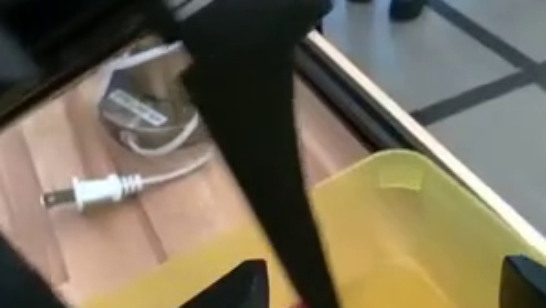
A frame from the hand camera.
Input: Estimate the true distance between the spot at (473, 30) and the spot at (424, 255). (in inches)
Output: That's roughly 78.5 inches.
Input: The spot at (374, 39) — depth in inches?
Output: Approximately 84.2 inches.
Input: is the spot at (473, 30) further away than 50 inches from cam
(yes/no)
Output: yes
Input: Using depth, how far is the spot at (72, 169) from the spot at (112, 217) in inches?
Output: I get 2.2 inches.
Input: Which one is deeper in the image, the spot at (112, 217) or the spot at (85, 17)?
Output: The spot at (112, 217) lies farther out.
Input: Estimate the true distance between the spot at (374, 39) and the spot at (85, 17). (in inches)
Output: That's roughly 82.9 inches.
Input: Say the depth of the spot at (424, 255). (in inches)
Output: Approximately 11.6 inches.
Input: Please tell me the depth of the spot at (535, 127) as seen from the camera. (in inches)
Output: That's 65.7 inches.
